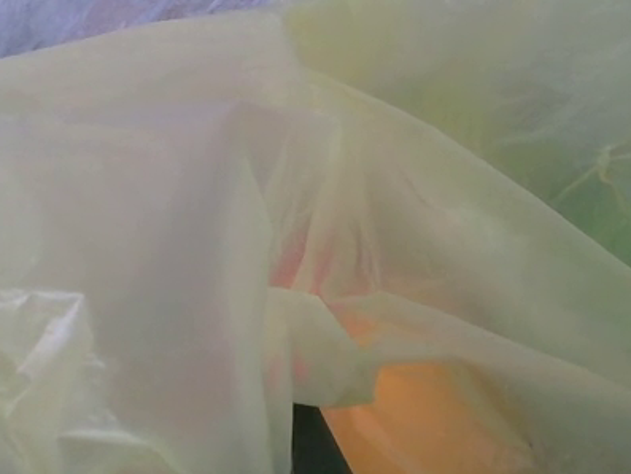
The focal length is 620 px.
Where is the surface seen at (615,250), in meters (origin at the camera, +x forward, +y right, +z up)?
(0.203, 0.094, -0.004)

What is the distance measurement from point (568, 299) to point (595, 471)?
0.046 metres

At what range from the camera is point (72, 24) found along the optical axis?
51.0 centimetres

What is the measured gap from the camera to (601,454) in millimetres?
176

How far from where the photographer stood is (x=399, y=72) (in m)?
0.217

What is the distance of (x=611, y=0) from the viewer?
8.51 inches

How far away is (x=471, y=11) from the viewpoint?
0.213m

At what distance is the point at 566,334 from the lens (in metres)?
0.177

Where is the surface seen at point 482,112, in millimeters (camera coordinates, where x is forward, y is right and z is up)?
(216, 57, 43)

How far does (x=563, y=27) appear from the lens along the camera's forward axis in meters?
0.215

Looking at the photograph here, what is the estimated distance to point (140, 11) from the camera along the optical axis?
0.447 metres

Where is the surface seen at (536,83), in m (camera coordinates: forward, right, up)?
(0.215, 0.075, 0.053)

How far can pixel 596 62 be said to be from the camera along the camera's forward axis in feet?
0.700
